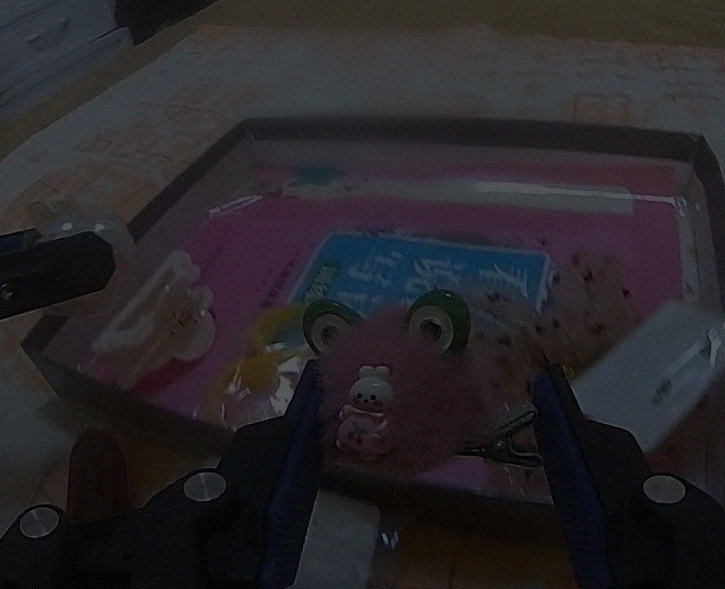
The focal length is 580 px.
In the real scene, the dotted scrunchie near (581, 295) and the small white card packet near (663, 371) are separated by 0.05 m, point to point.
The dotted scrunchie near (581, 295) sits 0.21 m from the camera.
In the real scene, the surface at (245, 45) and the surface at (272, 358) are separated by 0.57 m, point to point.
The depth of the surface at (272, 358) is 0.24 m.
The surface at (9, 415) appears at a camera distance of 0.26 m.
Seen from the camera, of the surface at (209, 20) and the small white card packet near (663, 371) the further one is the surface at (209, 20).
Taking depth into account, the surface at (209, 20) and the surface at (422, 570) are 0.90 m apart.
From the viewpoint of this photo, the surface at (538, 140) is 0.31 m away.
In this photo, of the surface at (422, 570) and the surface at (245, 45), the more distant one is the surface at (245, 45).
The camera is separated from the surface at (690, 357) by 0.17 m.
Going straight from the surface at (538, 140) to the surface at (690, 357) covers 0.19 m.
